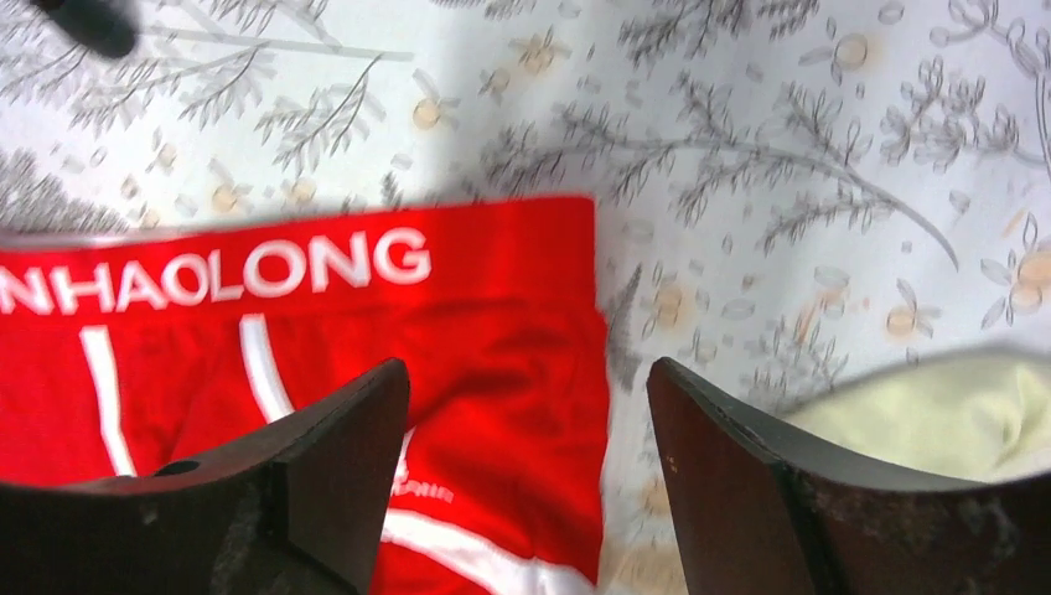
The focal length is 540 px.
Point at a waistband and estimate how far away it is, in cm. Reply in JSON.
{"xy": [497, 251], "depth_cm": 19.0}
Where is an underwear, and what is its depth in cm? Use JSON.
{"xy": [187, 335], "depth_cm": 22.1}
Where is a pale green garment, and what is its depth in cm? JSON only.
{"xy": [951, 418], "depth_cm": 17.5}
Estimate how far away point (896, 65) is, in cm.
15.9
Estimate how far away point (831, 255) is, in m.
0.178
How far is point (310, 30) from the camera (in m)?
0.181
